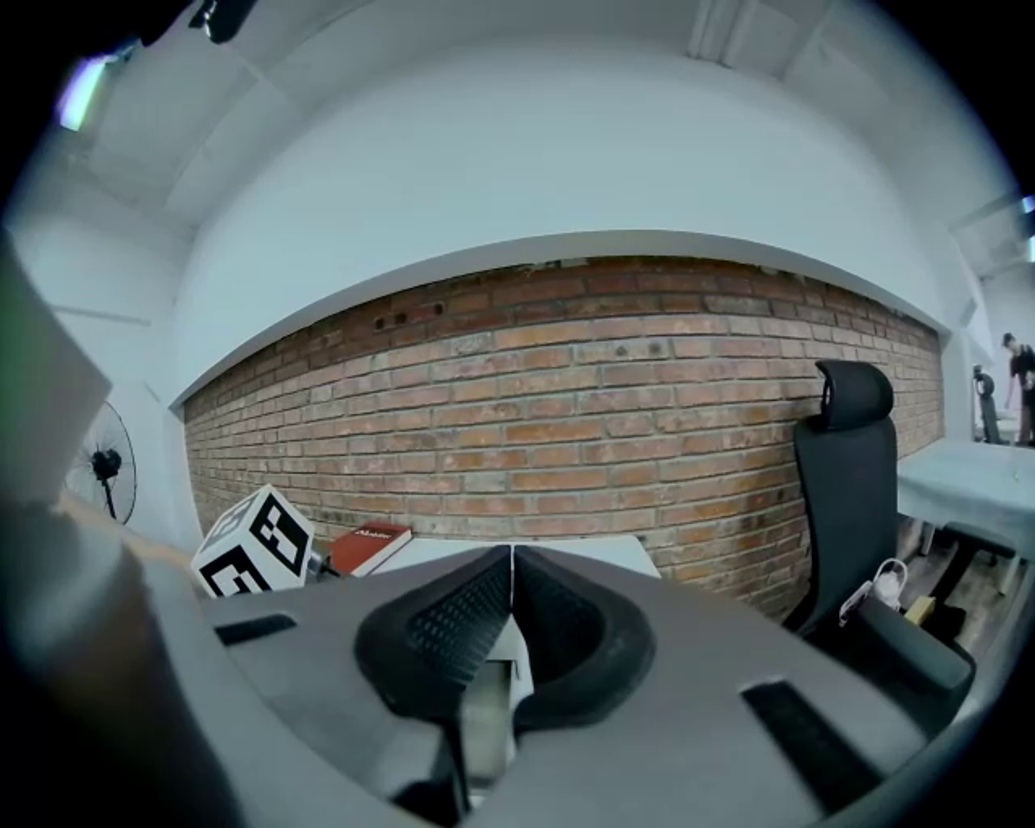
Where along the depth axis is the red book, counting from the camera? 17.8 inches
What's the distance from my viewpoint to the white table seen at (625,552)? 18.0 inches
